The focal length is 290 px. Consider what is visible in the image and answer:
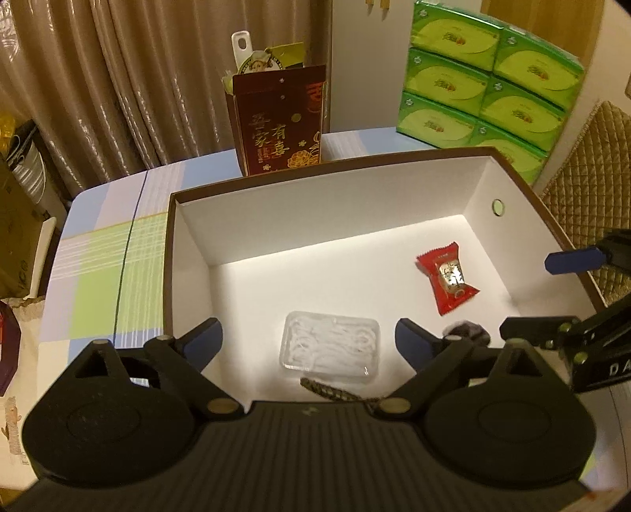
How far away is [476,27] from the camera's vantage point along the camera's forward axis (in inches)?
10.53

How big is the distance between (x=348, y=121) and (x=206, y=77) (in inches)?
23.58

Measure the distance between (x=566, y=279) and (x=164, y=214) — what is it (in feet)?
1.546

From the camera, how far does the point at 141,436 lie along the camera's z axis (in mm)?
45

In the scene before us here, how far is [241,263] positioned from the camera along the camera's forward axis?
0.310 meters

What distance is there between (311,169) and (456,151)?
0.152 meters

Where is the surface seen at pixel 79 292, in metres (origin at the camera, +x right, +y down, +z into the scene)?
(-0.294, 0.051, 0.285)

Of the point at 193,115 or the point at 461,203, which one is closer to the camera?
the point at 461,203

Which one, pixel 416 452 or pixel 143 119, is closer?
pixel 416 452

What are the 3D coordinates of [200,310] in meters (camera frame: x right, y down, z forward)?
(-0.095, 0.049, 0.232)

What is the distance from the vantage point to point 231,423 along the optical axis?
5.4cm

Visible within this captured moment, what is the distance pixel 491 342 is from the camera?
258mm

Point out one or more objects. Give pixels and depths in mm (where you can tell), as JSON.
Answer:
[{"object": "white box", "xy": [189, 252], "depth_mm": 239}, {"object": "checked tablecloth", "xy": [107, 284], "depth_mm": 294}, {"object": "braided cord", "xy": [335, 392]}]

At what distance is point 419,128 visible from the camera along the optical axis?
0.432m

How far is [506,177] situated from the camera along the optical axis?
26.2cm

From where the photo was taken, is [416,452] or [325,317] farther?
[325,317]

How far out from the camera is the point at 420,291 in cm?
29.4

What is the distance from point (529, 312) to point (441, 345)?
10.37 inches
